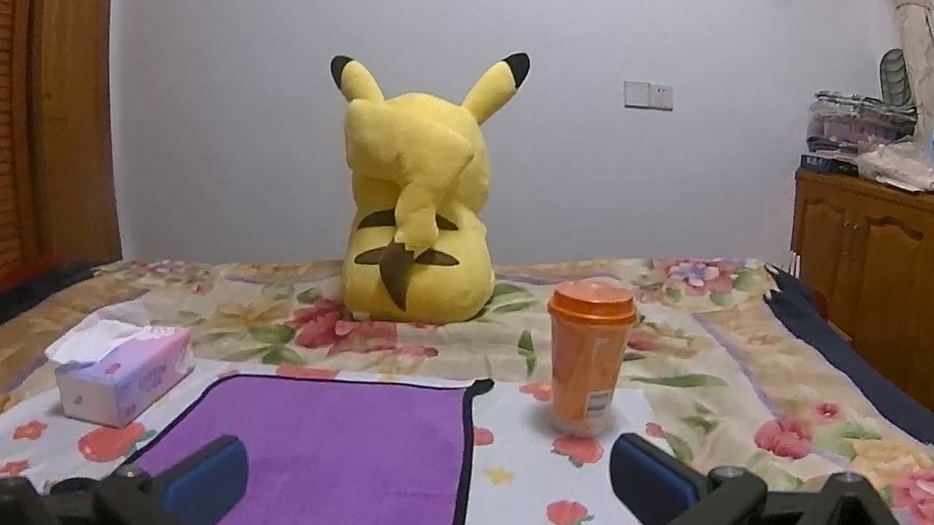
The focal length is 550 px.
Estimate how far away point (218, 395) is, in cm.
55.2
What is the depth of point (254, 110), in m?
1.749
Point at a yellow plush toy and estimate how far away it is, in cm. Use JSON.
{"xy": [419, 260], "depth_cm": 78.8}
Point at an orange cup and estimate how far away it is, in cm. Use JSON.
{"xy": [592, 314], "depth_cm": 45.0}
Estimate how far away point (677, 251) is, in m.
1.754
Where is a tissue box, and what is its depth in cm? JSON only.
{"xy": [108, 391], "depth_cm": 46.5}
